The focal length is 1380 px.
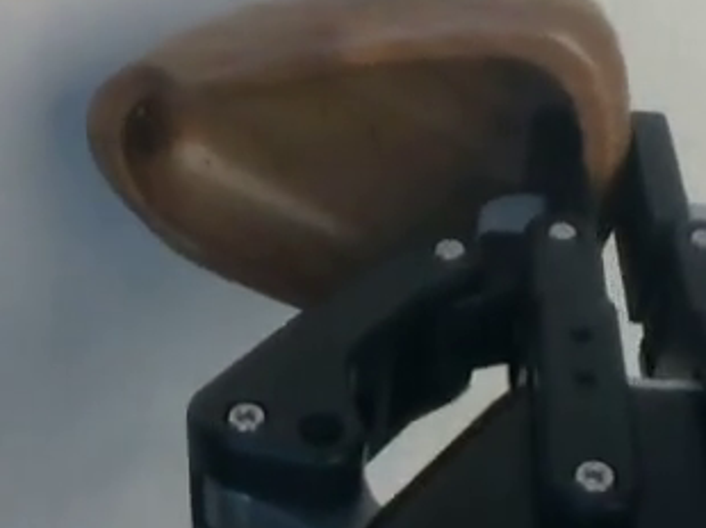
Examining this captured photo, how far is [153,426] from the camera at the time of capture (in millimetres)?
332

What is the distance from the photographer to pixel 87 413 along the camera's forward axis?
0.325 m

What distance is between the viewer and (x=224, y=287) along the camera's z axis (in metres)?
0.321

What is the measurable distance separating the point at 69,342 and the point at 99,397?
1.7cm

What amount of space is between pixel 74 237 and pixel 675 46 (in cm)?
14.5

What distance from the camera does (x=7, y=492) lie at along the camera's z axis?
32.9cm

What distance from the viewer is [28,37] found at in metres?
0.282

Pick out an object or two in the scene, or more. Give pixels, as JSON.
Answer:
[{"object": "cup", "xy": [349, 121]}]

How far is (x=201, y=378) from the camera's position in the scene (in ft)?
1.083

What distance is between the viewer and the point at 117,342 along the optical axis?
12.56 inches

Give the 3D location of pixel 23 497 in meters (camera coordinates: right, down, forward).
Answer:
(-0.078, 0.056, 0.331)

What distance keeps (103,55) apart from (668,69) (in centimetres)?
13.2

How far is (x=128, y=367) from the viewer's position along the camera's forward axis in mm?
323

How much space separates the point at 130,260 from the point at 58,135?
33mm

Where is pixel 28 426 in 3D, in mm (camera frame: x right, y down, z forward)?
(-75, 38, 322)
